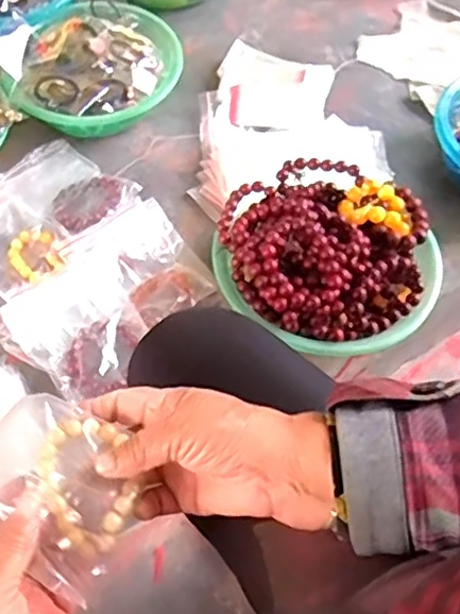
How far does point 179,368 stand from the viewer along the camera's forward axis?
0.489 m

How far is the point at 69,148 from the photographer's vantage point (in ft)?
2.879

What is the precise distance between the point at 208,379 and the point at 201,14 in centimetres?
77.0

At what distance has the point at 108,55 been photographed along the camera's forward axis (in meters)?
0.885

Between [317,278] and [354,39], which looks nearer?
[317,278]

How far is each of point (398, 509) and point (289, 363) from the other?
0.566 feet

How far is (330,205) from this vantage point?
2.637 feet

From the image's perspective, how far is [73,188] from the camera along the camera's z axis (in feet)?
2.702

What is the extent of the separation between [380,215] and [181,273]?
224 millimetres

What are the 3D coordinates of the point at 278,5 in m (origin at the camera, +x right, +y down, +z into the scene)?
(0.071, -0.473, 1.084)

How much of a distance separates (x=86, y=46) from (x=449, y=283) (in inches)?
22.19

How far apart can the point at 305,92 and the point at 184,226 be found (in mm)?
270

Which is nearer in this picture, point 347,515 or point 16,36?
point 347,515

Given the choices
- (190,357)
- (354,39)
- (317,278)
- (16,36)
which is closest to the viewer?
(190,357)

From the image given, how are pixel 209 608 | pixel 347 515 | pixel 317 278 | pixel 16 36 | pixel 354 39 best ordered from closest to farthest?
pixel 347 515, pixel 317 278, pixel 209 608, pixel 16 36, pixel 354 39

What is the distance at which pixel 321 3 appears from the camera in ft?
3.599

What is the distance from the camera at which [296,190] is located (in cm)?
76.5

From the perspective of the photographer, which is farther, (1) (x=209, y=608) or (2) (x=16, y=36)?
(2) (x=16, y=36)

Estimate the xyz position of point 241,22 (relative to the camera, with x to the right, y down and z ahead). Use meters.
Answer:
(0.013, -0.436, 1.050)

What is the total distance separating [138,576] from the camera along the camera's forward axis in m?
0.771

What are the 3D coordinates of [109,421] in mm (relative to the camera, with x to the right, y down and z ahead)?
(-76, 73, 406)

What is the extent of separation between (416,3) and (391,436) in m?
0.956

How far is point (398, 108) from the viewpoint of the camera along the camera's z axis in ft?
3.162
